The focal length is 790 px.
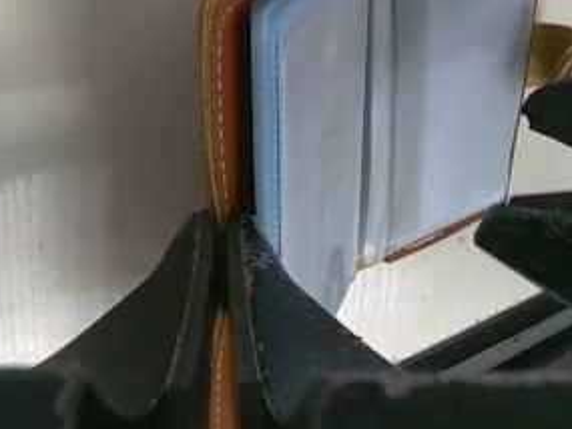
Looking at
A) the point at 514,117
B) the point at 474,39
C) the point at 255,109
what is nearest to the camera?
the point at 255,109

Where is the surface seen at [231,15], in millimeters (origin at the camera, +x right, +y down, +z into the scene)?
(-10, -34, 134)

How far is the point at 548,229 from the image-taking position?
159 mm

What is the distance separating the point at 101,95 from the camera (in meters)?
0.16

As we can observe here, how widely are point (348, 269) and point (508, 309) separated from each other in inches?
4.87

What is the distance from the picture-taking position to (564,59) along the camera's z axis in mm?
246

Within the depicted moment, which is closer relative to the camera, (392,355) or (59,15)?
(59,15)

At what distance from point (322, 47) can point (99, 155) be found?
2.05 inches

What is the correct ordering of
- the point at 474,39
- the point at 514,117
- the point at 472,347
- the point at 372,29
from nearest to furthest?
the point at 372,29, the point at 474,39, the point at 514,117, the point at 472,347

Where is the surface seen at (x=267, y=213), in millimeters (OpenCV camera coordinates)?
(-4, 0, 148)

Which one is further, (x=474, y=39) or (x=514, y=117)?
(x=514, y=117)

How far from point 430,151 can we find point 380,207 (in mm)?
23

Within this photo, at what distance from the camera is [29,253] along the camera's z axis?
0.541ft

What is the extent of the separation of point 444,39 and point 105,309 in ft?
0.37

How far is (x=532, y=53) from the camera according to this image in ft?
0.81

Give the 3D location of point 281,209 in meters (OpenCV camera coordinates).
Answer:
(-0.001, -0.001, 0.151)

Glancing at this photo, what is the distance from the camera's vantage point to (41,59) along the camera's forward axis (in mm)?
149

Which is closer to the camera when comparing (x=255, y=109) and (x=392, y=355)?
(x=255, y=109)

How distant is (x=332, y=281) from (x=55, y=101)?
78 mm

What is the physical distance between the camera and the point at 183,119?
0.579 feet

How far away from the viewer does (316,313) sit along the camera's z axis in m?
0.10

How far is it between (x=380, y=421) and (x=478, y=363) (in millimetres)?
282

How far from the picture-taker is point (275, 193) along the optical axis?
14.7 centimetres
